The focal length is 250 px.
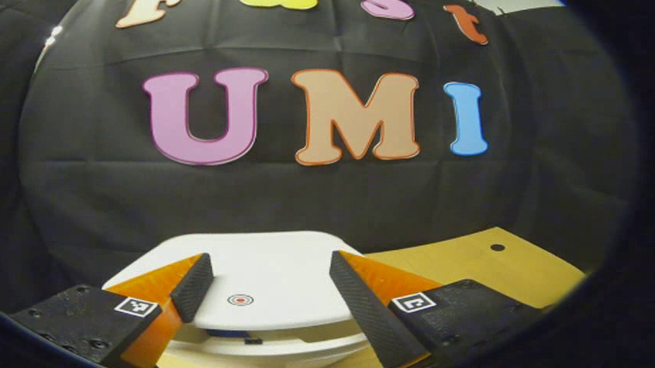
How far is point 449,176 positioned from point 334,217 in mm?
388

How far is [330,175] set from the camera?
0.634 meters

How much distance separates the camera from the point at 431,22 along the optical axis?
0.587 m

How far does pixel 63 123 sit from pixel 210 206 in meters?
0.570

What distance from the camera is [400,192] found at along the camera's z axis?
0.696 m

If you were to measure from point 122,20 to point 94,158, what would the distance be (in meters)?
0.507

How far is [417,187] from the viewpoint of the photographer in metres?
0.703

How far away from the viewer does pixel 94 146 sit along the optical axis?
1.436 ft

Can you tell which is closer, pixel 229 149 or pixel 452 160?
pixel 229 149

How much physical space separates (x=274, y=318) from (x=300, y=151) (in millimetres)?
514

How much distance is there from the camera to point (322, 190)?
641 mm

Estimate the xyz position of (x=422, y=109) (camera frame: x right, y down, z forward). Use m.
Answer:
(0.284, -0.226, 0.636)

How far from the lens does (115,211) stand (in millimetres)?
498

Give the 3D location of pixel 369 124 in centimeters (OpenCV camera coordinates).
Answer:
(11.3, -17.0, 61.2)

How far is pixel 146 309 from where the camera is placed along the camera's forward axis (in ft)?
0.196

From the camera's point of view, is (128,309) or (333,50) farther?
(333,50)

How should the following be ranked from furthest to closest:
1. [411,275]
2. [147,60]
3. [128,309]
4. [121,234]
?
[121,234], [147,60], [411,275], [128,309]

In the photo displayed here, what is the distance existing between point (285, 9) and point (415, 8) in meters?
0.448

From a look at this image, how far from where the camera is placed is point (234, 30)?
477mm

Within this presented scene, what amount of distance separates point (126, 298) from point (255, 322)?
2.61 inches

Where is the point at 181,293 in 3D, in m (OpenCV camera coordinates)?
(-0.062, 0.061, 0.088)

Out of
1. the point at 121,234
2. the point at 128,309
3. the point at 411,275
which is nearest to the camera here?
the point at 128,309
